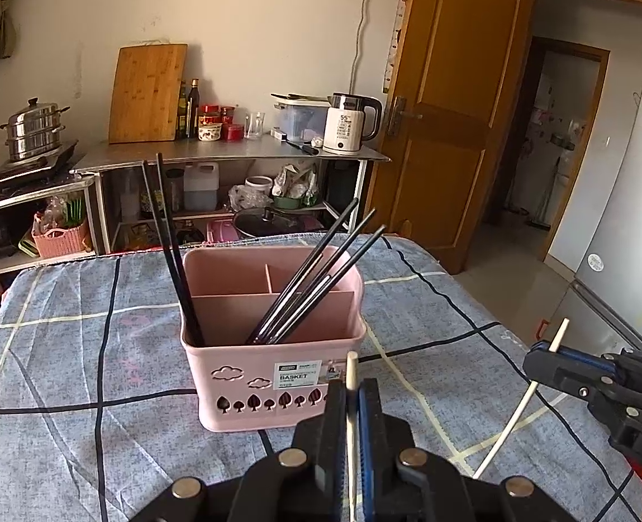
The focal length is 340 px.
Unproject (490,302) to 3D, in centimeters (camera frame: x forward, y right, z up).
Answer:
(184.5, 99.6, -22.9)

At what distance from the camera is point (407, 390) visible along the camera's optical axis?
0.345 m

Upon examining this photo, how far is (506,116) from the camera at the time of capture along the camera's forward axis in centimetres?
155.6

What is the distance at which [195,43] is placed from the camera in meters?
1.205

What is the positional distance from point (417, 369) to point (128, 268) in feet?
1.454

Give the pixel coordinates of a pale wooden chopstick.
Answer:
[351,442]

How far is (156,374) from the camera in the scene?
32.1 centimetres

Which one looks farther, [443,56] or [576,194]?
[576,194]

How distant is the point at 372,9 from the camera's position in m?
1.368

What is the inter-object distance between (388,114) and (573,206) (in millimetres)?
1951

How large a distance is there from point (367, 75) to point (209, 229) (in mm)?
1077

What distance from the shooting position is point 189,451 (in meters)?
0.252

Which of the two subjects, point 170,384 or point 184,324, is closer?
point 184,324

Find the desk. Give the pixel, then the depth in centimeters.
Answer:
(76, 453), 21.9 centimeters

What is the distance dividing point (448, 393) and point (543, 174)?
3859 millimetres

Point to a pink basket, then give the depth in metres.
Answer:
[274, 364], 0.254 metres

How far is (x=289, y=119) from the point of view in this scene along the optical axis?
4.502 feet

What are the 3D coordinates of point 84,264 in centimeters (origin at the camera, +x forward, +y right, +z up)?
(47.4, -39.4, 0.6)

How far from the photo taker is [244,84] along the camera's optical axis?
138.1 cm

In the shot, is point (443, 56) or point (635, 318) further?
point (443, 56)
